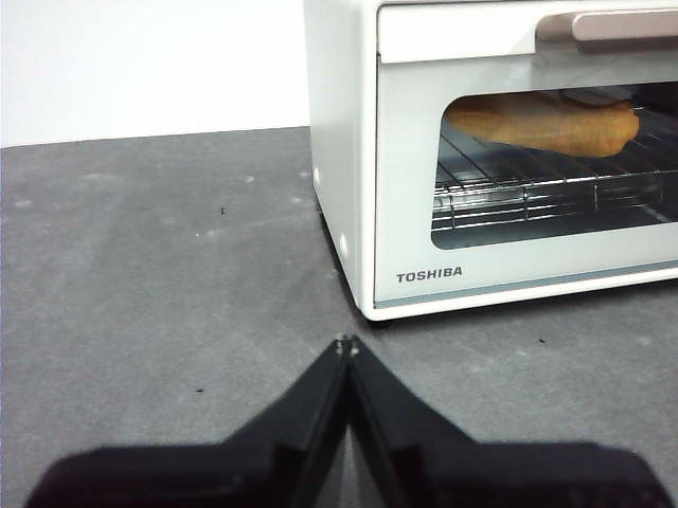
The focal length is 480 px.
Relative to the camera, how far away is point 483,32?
217 mm

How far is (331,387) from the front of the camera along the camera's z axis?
0.321ft

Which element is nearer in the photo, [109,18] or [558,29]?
[558,29]

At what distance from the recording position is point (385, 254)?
0.895 feet

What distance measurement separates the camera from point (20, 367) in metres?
0.30

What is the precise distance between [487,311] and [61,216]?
0.41m

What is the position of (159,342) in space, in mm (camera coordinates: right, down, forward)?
(-124, 58, 320)

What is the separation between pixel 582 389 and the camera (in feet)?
0.92

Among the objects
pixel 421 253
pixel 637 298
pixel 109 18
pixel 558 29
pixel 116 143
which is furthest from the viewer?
pixel 116 143

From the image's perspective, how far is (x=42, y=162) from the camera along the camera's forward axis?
2.011ft

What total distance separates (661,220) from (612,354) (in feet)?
0.29

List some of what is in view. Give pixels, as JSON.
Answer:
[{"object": "corn", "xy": [545, 123]}]

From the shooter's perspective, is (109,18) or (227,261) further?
(109,18)

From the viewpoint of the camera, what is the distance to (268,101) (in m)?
0.69

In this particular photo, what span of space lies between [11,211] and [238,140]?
0.29 meters

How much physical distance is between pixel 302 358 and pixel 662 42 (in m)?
0.25

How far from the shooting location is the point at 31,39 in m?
0.61

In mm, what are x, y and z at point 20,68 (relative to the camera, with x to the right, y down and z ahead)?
(-423, -242, 623)
